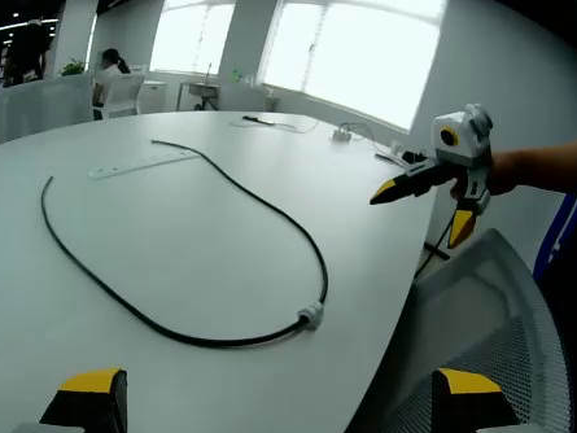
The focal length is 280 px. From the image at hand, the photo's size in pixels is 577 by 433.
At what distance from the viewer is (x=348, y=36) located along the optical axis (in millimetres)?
2280

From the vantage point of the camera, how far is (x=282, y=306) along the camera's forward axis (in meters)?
0.305

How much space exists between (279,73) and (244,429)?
127.33 inches

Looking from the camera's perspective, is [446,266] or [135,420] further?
[446,266]

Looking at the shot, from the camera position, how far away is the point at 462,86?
5.933 ft

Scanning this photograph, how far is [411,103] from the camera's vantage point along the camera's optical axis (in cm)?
215.4

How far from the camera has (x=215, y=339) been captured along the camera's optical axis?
24.1cm

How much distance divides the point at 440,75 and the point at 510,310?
2411mm

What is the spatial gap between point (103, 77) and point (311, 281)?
3.009 m

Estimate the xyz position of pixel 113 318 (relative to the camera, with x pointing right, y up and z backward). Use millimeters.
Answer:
(-176, -97, -220)

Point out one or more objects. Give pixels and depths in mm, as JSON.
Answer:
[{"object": "gland", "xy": [309, 314], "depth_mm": 281}]

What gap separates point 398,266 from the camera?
460 millimetres

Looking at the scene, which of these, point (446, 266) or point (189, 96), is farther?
point (189, 96)

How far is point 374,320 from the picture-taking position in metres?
0.323

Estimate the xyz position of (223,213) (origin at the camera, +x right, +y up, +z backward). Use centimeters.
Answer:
(-11.0, 0.7, -45.9)

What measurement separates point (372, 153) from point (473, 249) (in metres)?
1.257

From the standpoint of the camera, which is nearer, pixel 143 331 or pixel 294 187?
pixel 143 331

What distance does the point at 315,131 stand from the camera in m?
1.593
